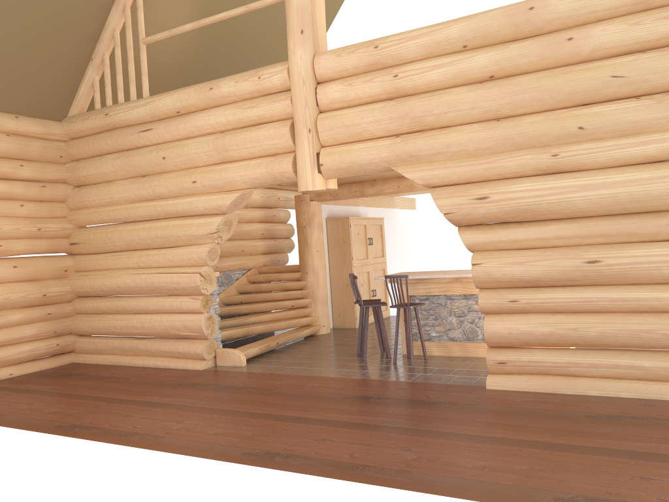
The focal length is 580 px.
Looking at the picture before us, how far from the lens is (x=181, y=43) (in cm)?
1154

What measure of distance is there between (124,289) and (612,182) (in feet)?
25.0

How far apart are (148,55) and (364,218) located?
5592mm

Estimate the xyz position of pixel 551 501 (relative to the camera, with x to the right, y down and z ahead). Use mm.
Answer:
(1466, 1692, 3922)

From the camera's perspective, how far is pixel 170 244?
9578 mm

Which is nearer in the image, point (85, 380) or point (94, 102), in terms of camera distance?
point (85, 380)

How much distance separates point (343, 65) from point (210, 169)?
264 centimetres

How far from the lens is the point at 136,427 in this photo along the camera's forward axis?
6.25 m

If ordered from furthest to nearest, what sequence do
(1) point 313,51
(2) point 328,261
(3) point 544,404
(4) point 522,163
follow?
1. (2) point 328,261
2. (1) point 313,51
3. (4) point 522,163
4. (3) point 544,404

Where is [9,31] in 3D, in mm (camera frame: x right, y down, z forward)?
(-5008, -3387, 8926)

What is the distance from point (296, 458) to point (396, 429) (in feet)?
3.63

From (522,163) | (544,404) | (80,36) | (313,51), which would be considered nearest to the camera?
(544,404)

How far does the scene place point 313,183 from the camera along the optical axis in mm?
7972

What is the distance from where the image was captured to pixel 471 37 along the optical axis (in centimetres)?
696

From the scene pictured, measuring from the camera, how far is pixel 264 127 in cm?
842

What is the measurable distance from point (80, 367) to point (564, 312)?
7901mm

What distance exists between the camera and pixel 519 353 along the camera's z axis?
6.79 m

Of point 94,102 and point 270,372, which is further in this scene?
point 94,102

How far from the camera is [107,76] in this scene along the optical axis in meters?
10.2

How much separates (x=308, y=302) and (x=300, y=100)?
16.6 ft

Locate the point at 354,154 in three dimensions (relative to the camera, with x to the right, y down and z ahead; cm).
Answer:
(26, -128, 769)

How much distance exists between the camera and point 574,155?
6414mm

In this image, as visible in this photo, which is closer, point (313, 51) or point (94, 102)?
point (313, 51)
